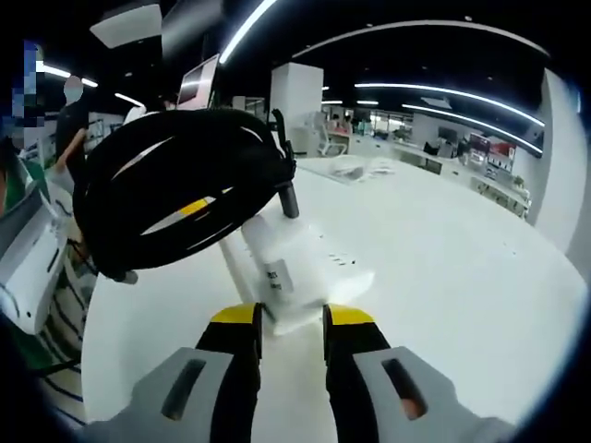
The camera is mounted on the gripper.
Input: I'm wondering how far point <329, 89> is from point <366, 204>. In meters, please.
Output: about 5.55 m
Input: dist point <247, 56> to point <306, 386> (meters)?
Output: about 5.00 m
Input: what is distance between point <433, 129> and point <453, 150>
In meters, please.
Output: about 1.35 m
Input: For this photo, is point <433, 129> or point <453, 150> closer to the camera?
Output: point <453, 150>
Input: How far is point <408, 219> from where the picture was taken (meters)?
Output: about 0.29 m
Input: How far off is point <329, 89> from whoever took this picture (meters)?
Output: about 4.44 m
Input: Report the depth value at point <247, 56>. In meters, please.
Output: about 3.14 m
Input: Determine whether point <366, 204> or point <306, 386> is closer to the camera.
Output: point <306, 386>
